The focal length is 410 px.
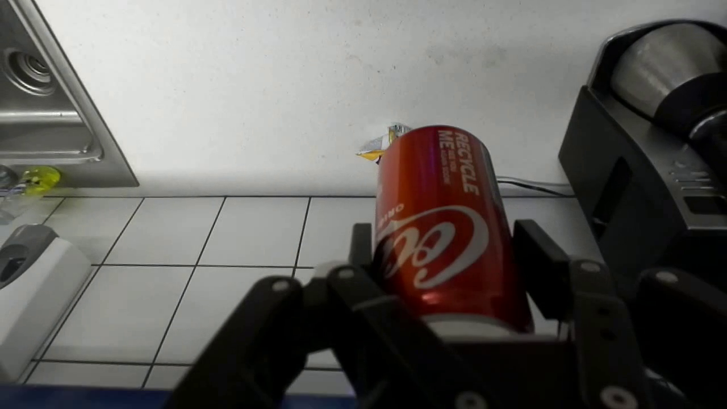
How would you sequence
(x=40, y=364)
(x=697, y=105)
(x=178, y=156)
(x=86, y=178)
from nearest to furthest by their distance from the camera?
1. (x=697, y=105)
2. (x=40, y=364)
3. (x=178, y=156)
4. (x=86, y=178)

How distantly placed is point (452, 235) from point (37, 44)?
2.966 feet

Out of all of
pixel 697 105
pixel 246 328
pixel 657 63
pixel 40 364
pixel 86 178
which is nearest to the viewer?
pixel 246 328

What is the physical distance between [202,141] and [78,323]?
405 millimetres

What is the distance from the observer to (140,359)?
2.268ft

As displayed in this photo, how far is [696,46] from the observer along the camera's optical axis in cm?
60.7

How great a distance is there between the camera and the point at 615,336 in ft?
0.277

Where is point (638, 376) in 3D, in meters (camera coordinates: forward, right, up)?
(0.073, 0.048, -0.031)

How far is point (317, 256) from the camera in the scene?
829mm

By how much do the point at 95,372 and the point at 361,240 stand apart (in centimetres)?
74.3

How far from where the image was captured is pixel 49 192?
3.286 ft

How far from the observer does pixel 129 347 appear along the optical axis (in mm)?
710

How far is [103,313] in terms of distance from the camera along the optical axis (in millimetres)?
760

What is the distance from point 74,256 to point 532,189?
0.940m

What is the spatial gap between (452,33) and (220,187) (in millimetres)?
604

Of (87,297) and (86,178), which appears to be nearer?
(87,297)

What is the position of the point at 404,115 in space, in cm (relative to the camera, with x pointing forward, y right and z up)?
(79.6, 7.1, 16.2)

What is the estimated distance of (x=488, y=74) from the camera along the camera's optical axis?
0.731 m

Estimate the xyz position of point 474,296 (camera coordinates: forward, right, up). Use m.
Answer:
(0.125, 0.032, -0.029)

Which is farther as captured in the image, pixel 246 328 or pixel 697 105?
pixel 697 105

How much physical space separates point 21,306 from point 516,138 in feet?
3.045

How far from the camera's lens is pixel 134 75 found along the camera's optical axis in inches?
30.32

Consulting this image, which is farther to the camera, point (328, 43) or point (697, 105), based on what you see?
point (328, 43)
